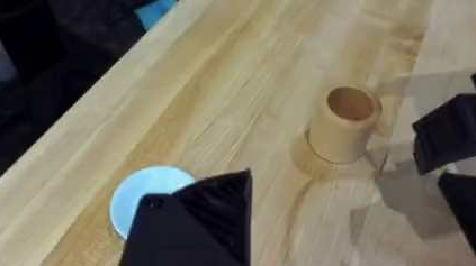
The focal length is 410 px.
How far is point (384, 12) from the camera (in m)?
0.57
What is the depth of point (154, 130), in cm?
41.9
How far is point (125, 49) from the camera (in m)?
1.66
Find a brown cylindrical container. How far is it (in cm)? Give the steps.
Position in the image: (349, 110)
Edges: (328, 161), (357, 88)
Size in the image = sqrt((357 - 328)^2 + (161 - 88)^2) = 79 px
Real size: about 7.6 cm
Depth = focal length * real size / size in the image = 410 * 7.6 / 79 = 39.4 cm
